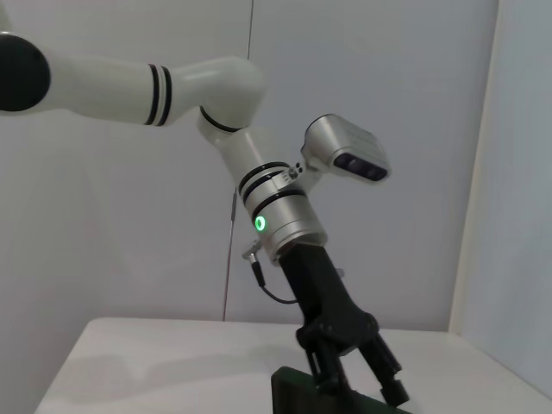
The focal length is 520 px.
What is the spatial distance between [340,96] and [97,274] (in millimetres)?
411

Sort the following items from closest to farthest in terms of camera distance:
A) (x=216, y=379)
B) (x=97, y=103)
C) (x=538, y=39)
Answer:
(x=97, y=103), (x=216, y=379), (x=538, y=39)

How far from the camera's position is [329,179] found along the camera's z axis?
74.1cm

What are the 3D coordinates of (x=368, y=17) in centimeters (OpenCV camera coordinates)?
(11.8, -26.0, 71.7)

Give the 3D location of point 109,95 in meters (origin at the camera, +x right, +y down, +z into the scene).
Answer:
(-0.124, -0.081, 0.379)

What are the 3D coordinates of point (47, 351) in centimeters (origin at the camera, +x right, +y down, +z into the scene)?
(-31.5, 19.2, 70.7)

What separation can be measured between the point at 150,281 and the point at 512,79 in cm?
56.4

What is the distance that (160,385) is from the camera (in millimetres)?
527

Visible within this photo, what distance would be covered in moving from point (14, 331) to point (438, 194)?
24.24 inches

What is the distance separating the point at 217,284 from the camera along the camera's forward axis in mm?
735

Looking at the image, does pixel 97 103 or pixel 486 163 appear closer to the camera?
pixel 97 103

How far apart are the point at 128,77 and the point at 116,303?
0.41m

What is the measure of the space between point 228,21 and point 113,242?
1.085ft

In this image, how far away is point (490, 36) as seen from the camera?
29.59 inches

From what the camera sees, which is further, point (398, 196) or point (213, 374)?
point (398, 196)

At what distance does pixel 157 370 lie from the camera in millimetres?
558

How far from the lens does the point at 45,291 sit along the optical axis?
69.8cm

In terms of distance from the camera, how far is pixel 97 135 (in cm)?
68.3

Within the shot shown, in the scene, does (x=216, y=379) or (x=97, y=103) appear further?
(x=216, y=379)

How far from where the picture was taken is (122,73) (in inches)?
15.09

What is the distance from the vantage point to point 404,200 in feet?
2.50

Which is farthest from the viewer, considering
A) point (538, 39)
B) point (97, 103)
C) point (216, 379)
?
point (538, 39)

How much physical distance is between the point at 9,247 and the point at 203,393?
1.139 ft
